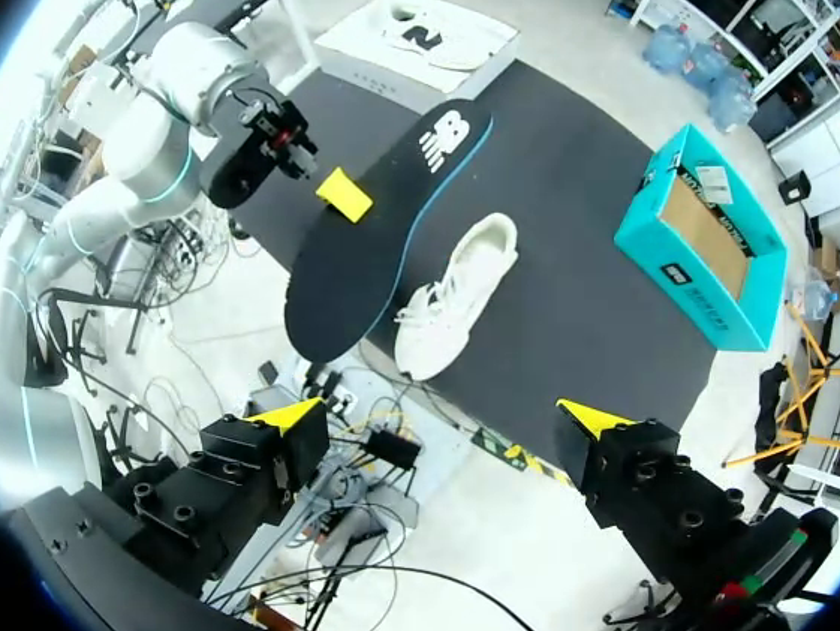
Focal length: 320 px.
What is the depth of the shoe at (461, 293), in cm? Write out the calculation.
Actual size ~ 27.6 cm
Edges: (399, 369), (516, 226)
Apparent size = sqrt((516 - 399)**2 + (369 - 226)**2) = 185 px
Distance from the camera = focal length * actual size / apparent size = 320 * 27.6 / 185 = 47.7 cm
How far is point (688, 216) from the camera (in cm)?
55.5
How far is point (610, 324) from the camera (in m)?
0.535
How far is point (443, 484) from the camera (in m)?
1.198
